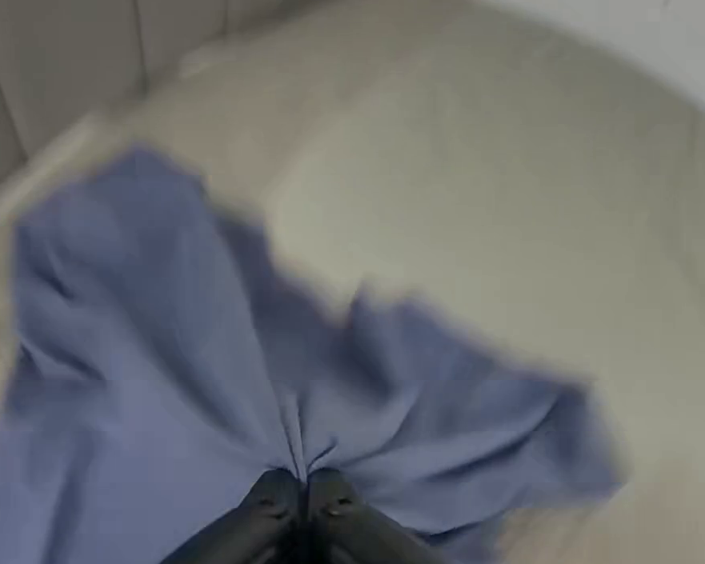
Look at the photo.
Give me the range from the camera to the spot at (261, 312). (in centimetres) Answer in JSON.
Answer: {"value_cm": 28.9}
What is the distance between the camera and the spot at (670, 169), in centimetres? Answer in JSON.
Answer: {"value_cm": 50.8}
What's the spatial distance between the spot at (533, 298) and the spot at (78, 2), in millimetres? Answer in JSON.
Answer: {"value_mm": 456}
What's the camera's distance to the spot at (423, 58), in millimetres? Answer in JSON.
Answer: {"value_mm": 560}
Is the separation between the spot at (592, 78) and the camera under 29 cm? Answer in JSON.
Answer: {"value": false}
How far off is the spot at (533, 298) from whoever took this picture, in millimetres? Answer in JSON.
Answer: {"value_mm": 337}
